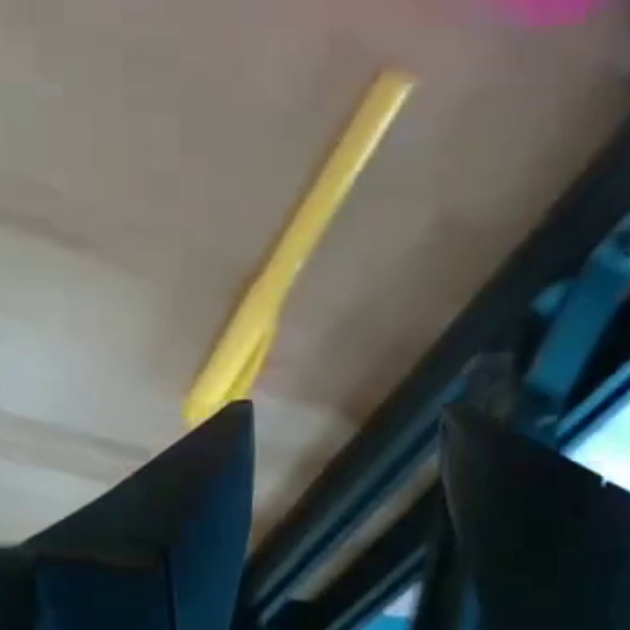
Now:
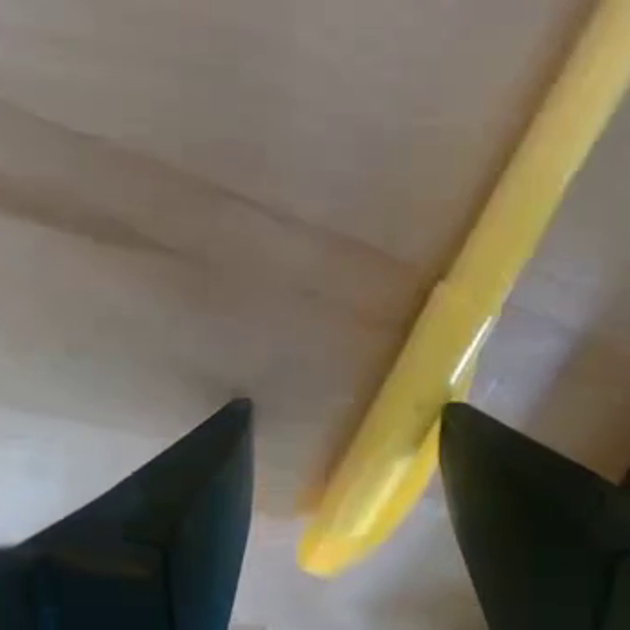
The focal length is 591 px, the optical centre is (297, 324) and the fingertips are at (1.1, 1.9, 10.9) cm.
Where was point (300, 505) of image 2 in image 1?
[182, 393]
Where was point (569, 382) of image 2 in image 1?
[339, 339]
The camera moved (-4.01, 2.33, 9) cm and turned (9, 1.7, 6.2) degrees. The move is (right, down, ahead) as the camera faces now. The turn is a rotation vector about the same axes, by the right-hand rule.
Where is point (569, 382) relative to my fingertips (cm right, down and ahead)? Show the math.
Same point in image 1: (339, 339)
Lens distortion: small
Corrected for the turn = (339, 339) rotated by (-9, -1.7, -6.2) degrees = (328, 429)
Shift in x = 328 - 569 = -241 px
Pixels from centre = 328 - 297 = 31 px
Depth = (focal length · move right - pixels from centre · move ahead) / shift = (591 · (-4.01) - 31 · 9) / (-241) = (-2369.91 - 279) / (-241) = -2648.91 / (-241) = 11.0 cm
Right of the camera = (x - centre x) · depth / focal length = (569 - 297) · 11.0 / 591 = 5.1 cm
Down from the camera = (y - centre y) · depth / focal length = (382 - 324) · 11.0 / 591 = 1.1 cm
From the fingertips = (right, down, depth) - fingertips = (5.1, 1.1, 11.0) - (1.1, 1.9, 10.9) = (4.0, -0.8, 0.1) cm
Between the fingers? maybe
